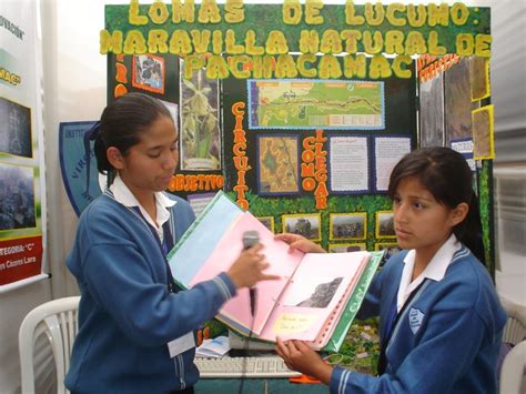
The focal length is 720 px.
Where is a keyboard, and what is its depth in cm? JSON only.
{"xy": [243, 367], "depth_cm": 213.3}
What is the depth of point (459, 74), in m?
2.377
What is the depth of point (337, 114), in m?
2.482
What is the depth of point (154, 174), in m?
1.592
